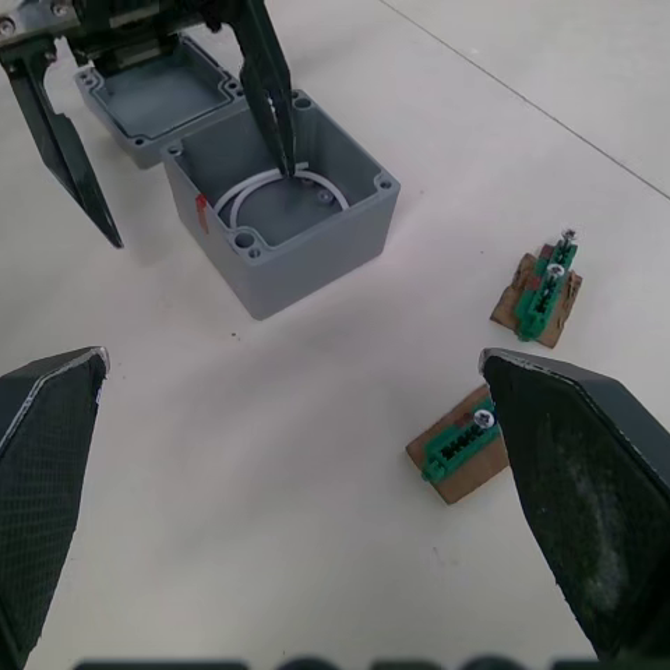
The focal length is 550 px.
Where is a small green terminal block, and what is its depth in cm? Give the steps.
Position in the image: (455, 445)
Edge pixels: (448, 428), (471, 456)
Apparent size = √((471 - 448)² + (456 - 428)²) = 36 px
True size ≈ 1.3 cm
Depth = focal length × true size / apparent size = 550 × 1.3 / 36 = 19.9 cm
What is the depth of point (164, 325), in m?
0.246
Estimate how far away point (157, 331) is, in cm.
24.5
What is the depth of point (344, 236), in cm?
22.2
